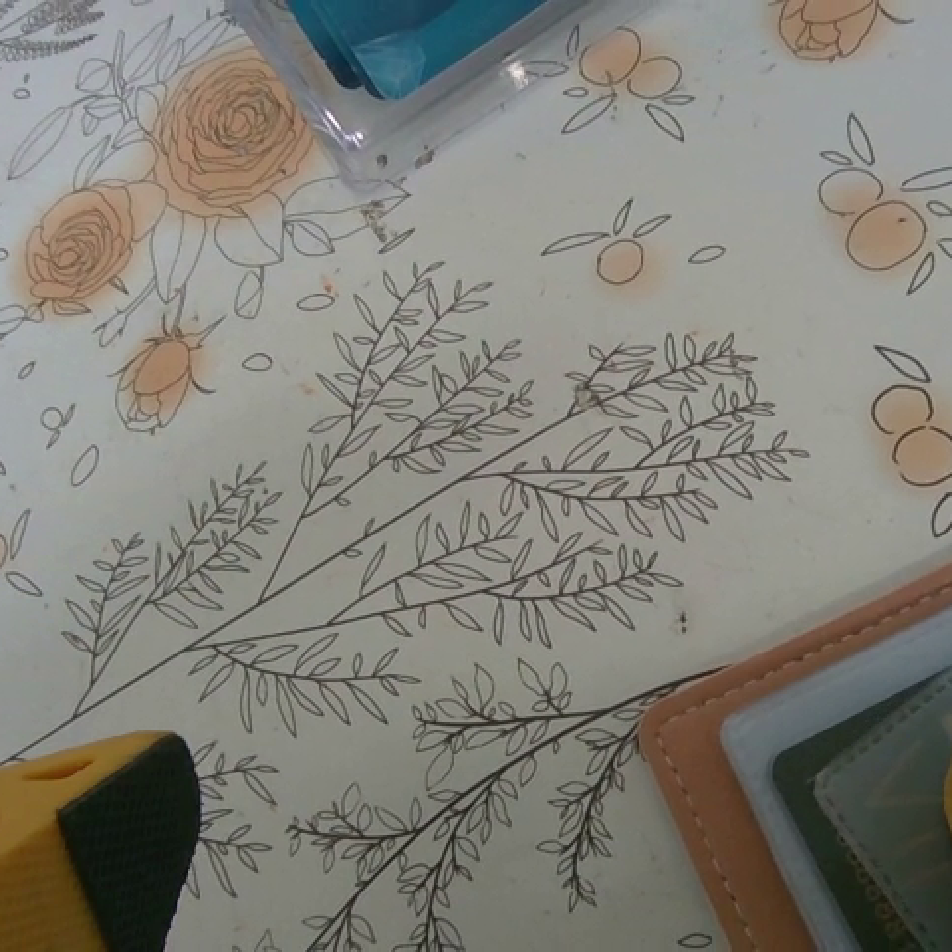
- delta to the card holder at 756,911 (gripper frame): right by 3 cm, down by 3 cm and forward by 0 cm
